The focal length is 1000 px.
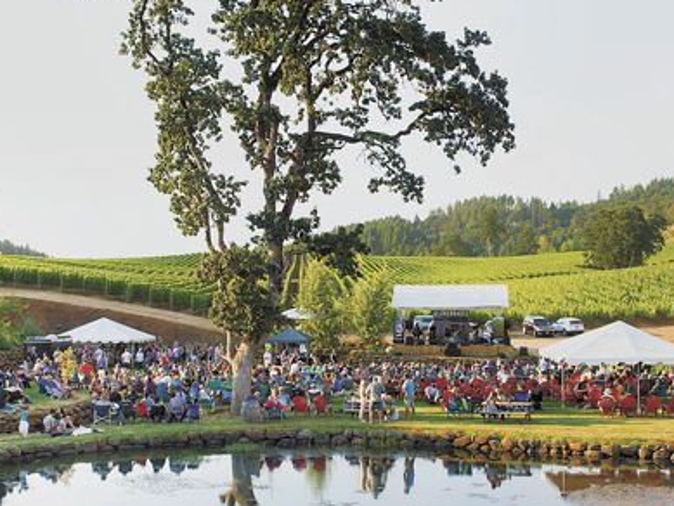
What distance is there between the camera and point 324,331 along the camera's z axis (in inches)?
1757

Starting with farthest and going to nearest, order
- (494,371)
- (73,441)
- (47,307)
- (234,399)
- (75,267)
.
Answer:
(75,267) → (47,307) → (494,371) → (234,399) → (73,441)

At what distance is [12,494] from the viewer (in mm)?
18895

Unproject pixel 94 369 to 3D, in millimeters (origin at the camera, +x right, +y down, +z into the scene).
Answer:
(-8089, 3905, 33607)

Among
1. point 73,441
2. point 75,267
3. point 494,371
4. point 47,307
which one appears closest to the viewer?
point 73,441

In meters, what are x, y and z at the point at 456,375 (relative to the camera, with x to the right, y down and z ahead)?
(3.67, 3.75, 30.63)

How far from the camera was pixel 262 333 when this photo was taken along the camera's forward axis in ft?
84.9

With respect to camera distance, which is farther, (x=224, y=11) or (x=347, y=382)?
(x=347, y=382)

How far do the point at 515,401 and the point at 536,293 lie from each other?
5094 centimetres

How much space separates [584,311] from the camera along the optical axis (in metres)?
65.7

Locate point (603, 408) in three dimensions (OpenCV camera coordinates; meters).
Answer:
(7.12, 4.14, 26.55)

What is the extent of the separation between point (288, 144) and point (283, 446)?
7.82m

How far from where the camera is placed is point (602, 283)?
75.7 meters

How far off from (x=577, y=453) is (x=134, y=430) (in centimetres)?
1043

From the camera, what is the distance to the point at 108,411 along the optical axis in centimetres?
2584

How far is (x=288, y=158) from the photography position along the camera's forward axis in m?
26.4

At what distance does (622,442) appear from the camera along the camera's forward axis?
21433mm

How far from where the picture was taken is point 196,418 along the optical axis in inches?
1021

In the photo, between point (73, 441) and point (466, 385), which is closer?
point (73, 441)

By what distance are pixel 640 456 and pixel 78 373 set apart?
729 inches

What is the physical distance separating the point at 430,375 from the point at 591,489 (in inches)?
532

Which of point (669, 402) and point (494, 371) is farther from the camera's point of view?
point (494, 371)

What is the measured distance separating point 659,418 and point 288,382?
10714 millimetres
